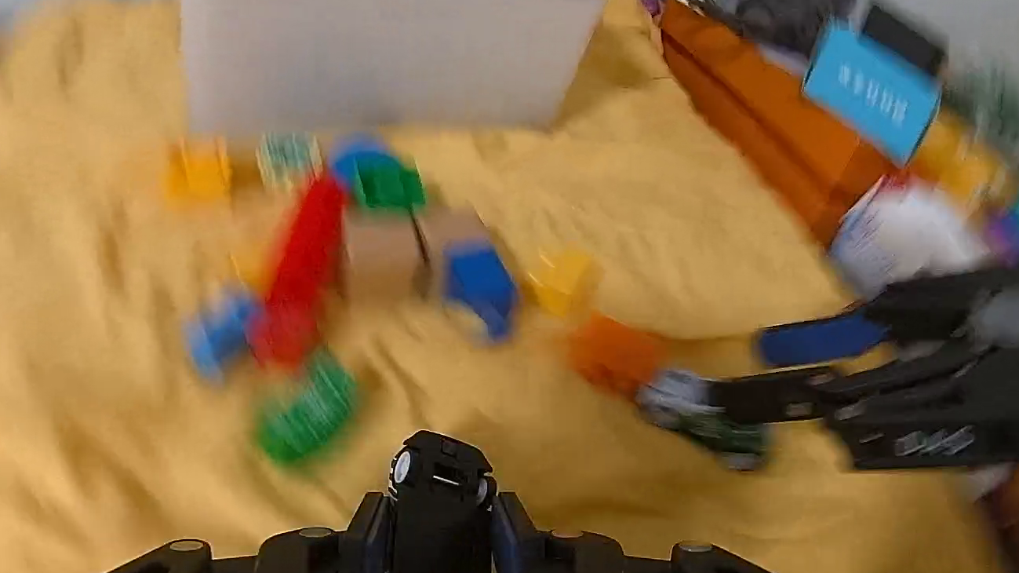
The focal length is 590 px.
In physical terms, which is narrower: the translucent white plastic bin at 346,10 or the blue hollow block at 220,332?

The blue hollow block

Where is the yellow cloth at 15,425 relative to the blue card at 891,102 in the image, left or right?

Left

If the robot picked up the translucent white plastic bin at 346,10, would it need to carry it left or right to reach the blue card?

Right

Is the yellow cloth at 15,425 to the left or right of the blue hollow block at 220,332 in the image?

Left

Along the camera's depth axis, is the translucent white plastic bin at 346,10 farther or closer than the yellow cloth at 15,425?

Farther

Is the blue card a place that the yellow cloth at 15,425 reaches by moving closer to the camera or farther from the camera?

Farther

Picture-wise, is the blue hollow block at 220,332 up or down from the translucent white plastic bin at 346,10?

Down

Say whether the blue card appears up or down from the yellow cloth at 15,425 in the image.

Up

